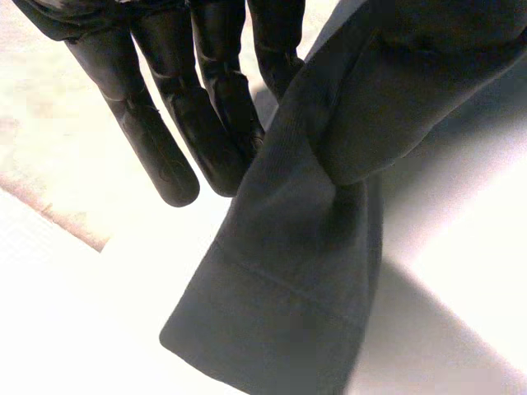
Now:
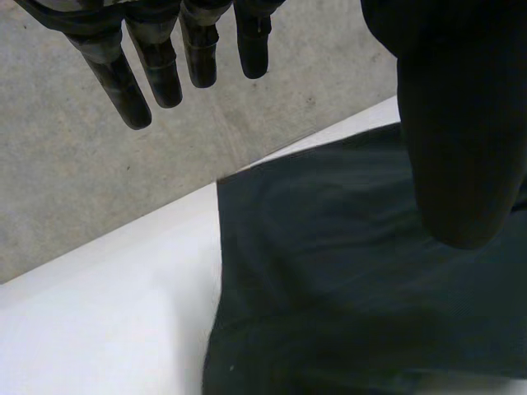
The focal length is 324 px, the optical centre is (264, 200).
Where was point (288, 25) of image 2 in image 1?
out of view
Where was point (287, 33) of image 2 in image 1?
out of view
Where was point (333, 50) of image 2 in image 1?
out of view
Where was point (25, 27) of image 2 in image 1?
out of view
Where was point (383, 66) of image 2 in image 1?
out of view
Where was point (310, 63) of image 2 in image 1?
out of view
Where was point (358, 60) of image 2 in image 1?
out of view
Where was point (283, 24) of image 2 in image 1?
out of view
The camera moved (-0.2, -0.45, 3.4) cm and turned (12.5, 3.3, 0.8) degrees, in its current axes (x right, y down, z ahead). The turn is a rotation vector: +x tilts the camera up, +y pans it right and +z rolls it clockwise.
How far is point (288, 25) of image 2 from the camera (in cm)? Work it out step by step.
Same point in image 1: out of view, so can't triangulate
Estimated depth ≈ 69.2 cm
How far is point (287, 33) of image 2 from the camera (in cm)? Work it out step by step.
Same point in image 1: out of view, so can't triangulate
Estimated depth ≈ 69.5 cm
